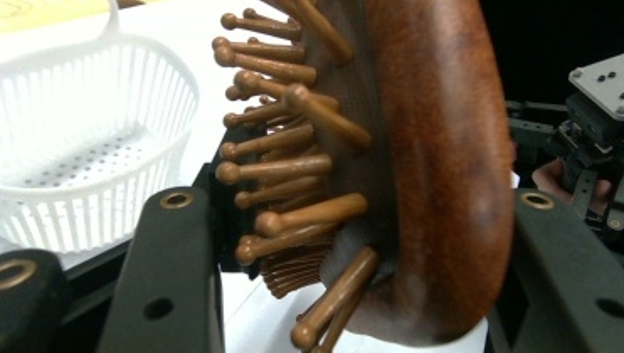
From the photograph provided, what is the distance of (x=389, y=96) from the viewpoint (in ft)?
0.197

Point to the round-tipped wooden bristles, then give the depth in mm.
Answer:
(293,172), 85 mm

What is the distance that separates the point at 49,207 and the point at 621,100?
35.7 centimetres

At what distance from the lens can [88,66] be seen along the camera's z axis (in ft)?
0.782

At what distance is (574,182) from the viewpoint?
288 millimetres

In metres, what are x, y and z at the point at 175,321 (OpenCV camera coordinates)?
(-0.020, 0.022, 0.054)

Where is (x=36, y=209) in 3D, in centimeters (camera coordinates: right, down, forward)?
(-13.5, 1.6, 17.8)

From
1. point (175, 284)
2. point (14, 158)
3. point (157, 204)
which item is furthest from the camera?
point (14, 158)

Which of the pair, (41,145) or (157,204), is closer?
(157,204)

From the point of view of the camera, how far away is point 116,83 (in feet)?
0.874

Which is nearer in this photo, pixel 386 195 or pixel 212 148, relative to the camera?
pixel 386 195

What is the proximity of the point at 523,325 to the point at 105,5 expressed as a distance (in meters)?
0.474

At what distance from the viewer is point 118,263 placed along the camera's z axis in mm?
78

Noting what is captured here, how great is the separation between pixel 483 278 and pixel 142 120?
0.300 metres

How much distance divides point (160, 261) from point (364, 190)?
0.042m

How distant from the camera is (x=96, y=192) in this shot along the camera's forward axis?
0.181m

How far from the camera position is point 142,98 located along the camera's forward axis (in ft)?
0.931

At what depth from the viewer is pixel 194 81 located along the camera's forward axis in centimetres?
24.7
